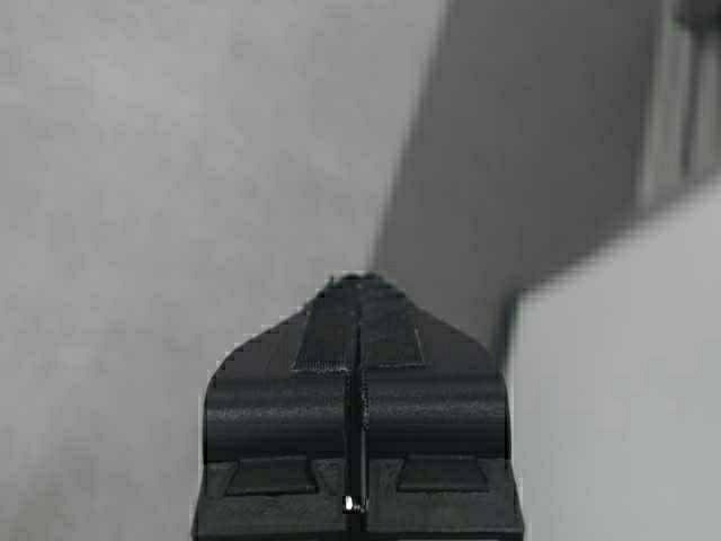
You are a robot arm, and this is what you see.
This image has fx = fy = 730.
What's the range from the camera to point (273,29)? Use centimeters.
~125cm.

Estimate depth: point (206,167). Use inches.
~45in.

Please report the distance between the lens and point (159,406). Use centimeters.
~101cm.

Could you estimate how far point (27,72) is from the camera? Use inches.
~43in.

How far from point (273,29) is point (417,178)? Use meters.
~0.36m.

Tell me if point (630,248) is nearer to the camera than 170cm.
Yes.

